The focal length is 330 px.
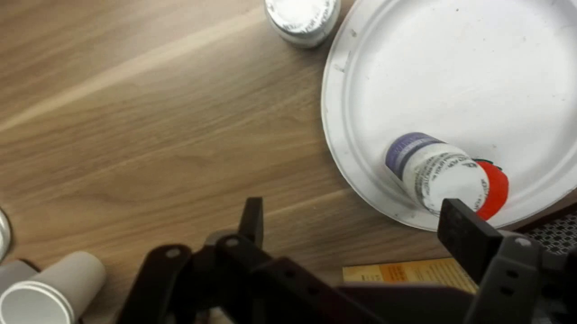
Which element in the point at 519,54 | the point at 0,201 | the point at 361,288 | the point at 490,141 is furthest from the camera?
the point at 0,201

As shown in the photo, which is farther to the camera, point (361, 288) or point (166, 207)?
point (166, 207)

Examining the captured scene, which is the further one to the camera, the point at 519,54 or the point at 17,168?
the point at 17,168

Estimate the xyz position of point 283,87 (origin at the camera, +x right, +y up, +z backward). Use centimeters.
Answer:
(-0.6, 6.3, -27.0)

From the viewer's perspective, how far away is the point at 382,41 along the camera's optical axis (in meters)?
0.25

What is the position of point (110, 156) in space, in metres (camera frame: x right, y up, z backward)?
(-0.163, 0.007, -0.300)

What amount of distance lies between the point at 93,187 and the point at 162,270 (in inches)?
10.12

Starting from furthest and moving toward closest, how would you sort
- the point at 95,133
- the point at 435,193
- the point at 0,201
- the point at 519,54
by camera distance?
the point at 0,201
the point at 95,133
the point at 519,54
the point at 435,193

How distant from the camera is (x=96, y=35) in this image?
0.27 metres

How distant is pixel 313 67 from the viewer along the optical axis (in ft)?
0.87

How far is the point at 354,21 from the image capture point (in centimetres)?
24.1

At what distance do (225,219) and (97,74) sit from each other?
166 mm

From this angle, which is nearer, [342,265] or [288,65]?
[288,65]

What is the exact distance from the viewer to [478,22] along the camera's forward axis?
242 mm

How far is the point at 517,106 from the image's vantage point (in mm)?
257

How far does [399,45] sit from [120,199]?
27.9 cm

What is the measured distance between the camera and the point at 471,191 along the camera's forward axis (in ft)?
0.65

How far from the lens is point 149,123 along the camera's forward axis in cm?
28.8

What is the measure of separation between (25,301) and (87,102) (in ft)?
0.59

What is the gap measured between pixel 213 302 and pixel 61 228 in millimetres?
288

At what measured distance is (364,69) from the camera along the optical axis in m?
0.26

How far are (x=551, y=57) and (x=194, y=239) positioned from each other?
0.33 meters

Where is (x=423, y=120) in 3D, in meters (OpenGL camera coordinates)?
(0.107, 0.035, -0.267)
